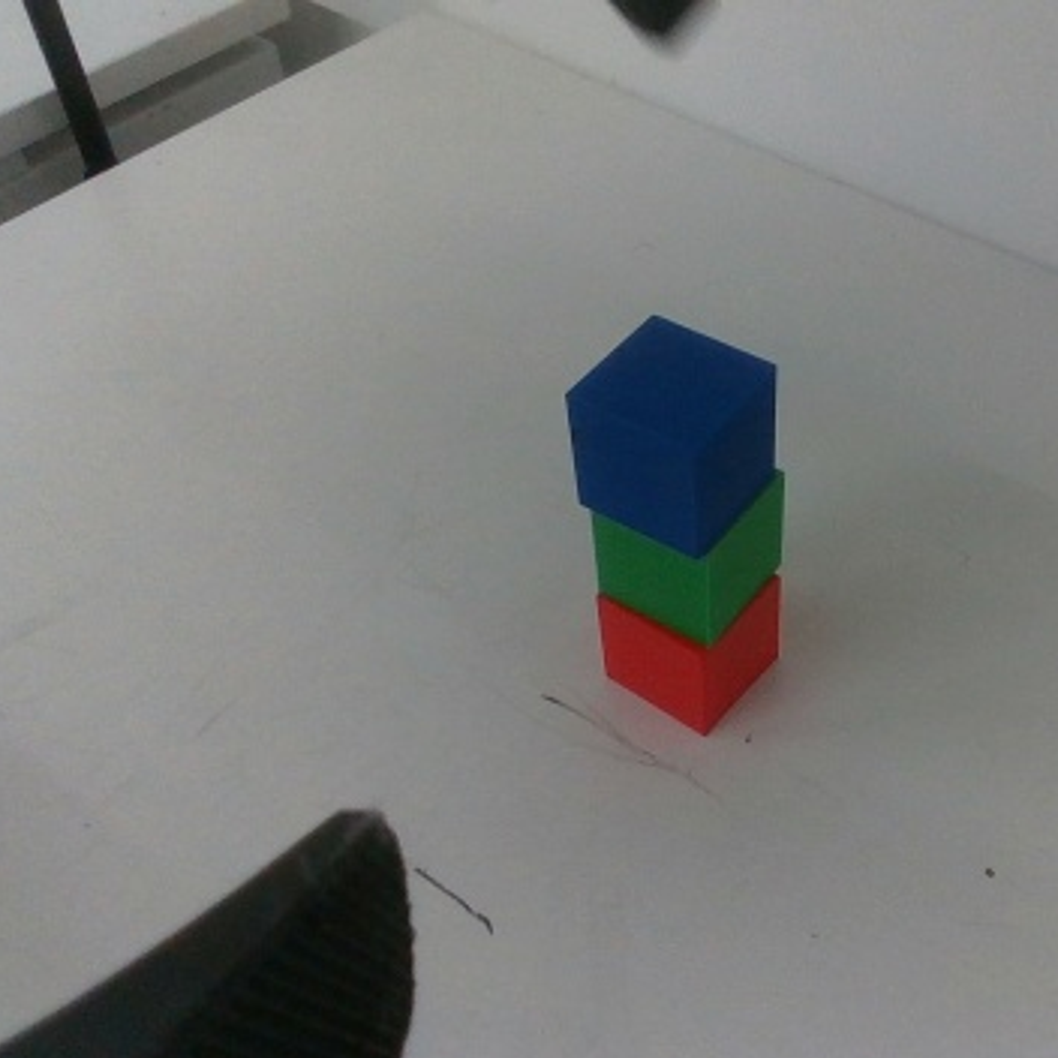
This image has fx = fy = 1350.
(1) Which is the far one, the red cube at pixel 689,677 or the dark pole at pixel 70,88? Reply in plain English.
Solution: Ranking the red cube at pixel 689,677 and the dark pole at pixel 70,88 by depth, the farther comes out as the dark pole.
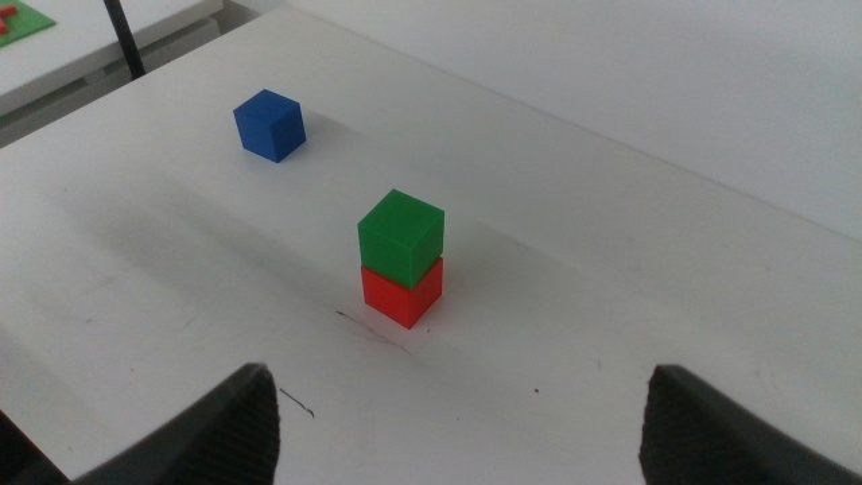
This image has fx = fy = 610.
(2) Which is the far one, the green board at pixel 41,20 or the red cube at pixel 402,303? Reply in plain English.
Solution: Ranking the green board at pixel 41,20 and the red cube at pixel 402,303 by depth, the farther comes out as the green board.
